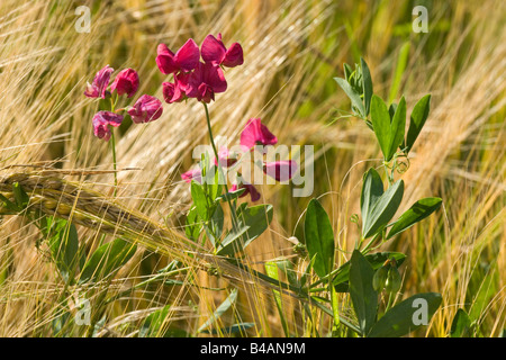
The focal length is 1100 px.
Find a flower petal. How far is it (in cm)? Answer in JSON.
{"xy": [256, 134], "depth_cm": 44.5}
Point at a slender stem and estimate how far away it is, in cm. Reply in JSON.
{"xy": [219, 168], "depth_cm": 43.1}
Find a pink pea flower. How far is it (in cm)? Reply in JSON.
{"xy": [222, 52], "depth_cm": 43.4}
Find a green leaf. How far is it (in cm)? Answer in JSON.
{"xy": [362, 291], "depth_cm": 43.3}
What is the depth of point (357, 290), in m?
0.43
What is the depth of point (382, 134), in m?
0.44
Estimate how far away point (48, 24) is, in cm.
59.1
